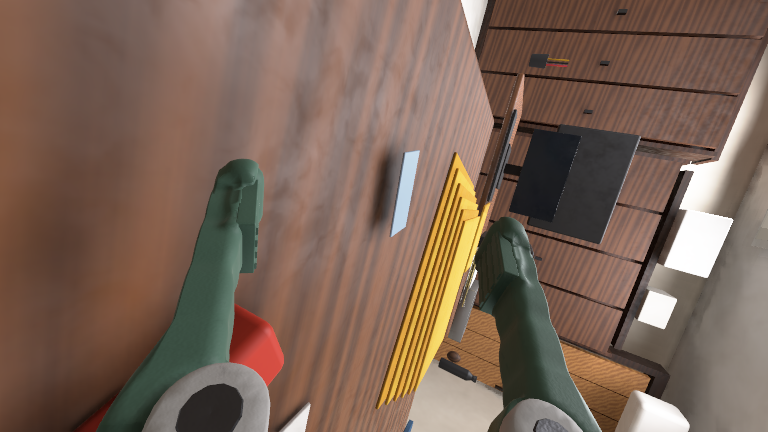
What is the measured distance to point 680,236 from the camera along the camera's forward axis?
2.66 meters

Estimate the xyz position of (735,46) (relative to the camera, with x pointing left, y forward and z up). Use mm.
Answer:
(-2911, 2437, 1404)

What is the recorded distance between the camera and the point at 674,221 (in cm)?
277.0

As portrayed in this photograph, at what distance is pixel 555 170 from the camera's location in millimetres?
2007

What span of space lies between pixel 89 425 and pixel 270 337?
0.08 m

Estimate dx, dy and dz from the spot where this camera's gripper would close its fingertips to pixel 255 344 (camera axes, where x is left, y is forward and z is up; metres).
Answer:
(0.073, 0.035, -0.075)

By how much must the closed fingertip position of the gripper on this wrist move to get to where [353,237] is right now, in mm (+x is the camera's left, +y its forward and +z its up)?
(33, 204, -25)

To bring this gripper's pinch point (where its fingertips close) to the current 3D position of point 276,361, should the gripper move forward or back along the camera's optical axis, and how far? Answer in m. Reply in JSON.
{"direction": "forward", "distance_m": 0.056}

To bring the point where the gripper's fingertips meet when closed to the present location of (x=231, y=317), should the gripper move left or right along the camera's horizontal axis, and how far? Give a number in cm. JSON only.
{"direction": "left", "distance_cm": 3.6}

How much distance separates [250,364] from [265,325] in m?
0.02

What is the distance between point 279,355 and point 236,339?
0.04m

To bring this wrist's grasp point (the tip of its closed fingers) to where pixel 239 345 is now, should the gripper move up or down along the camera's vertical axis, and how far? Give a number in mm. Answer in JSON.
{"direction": "down", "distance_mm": 74}

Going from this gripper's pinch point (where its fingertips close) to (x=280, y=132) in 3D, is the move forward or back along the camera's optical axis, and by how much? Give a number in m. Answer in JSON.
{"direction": "forward", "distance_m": 0.063}

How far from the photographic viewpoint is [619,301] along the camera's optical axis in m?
2.85

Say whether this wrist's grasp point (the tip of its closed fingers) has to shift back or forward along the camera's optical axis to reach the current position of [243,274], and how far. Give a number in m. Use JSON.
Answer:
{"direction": "forward", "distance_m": 0.070}

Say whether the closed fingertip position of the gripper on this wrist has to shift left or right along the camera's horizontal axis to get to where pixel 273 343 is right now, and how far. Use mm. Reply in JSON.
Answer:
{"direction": "left", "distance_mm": 67}

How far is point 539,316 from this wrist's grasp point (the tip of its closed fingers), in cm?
7.4

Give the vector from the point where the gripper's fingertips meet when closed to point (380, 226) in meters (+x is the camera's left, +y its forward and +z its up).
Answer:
(0.003, 0.268, -0.014)

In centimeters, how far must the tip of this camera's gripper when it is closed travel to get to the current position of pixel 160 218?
10.9

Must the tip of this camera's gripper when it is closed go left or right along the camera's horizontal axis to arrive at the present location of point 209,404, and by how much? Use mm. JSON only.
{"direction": "left", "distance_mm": 27}
